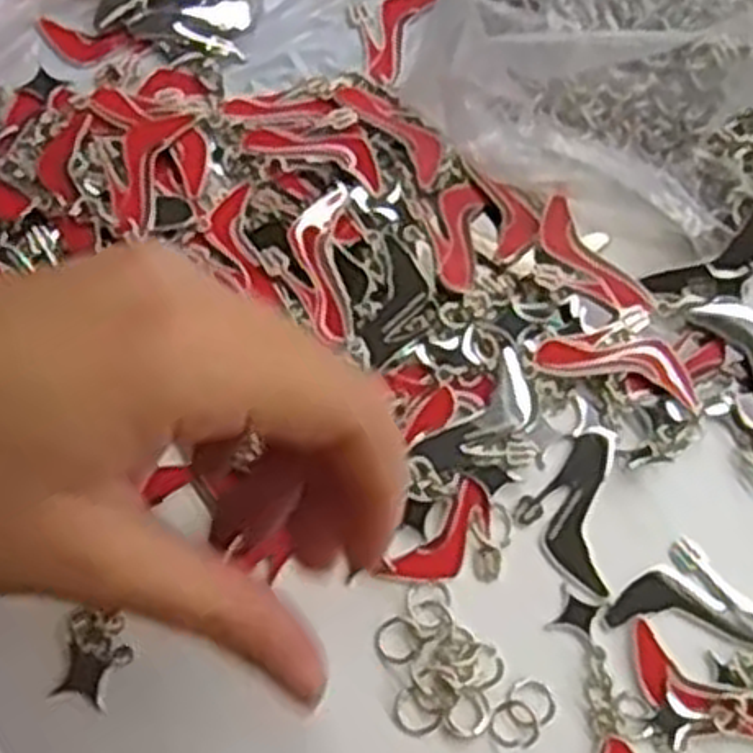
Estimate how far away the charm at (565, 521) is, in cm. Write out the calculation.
Endpoints: (589, 428), (584, 603)
Actual size ≈ 4.9 cm
Size in the image = √((589 − 584)² + (603 − 428)²) = 175 px
Focal length ≈ 1140 px
Depth = focal length × actual size ÷ size in the image = 1140 × 4.9 ÷ 175 = 31.9 cm
